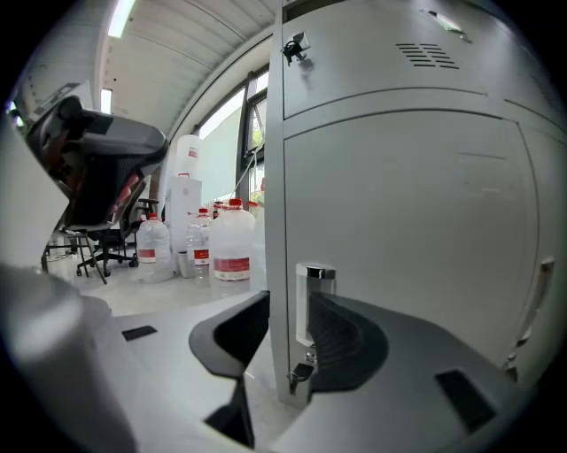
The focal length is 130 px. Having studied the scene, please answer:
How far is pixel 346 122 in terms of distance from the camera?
0.106m

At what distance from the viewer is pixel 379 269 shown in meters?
0.097

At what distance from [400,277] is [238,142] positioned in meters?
1.571

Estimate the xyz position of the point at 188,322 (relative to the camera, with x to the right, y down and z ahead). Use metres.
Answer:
(-0.399, 0.385, 0.399)

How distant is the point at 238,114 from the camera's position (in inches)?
55.20

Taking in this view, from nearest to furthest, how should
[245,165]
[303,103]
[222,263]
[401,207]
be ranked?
[401,207], [303,103], [222,263], [245,165]

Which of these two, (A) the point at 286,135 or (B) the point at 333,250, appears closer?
(B) the point at 333,250

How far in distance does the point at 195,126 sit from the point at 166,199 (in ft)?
7.831

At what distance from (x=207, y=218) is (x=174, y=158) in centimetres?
325.9

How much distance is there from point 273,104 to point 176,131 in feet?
12.408

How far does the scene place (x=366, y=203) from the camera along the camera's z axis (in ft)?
0.336

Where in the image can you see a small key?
(301, 376)

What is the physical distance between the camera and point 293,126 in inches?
5.41

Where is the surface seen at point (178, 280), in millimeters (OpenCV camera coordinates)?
(-820, 398, 812)

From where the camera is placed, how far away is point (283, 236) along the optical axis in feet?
0.484

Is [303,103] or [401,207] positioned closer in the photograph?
[401,207]

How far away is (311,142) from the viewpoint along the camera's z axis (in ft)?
0.416

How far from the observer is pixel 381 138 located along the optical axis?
0.091 meters

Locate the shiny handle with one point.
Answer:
[303, 305]

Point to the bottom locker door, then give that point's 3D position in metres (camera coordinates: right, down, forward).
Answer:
[407, 248], at (0.096, 0.017, 0.085)
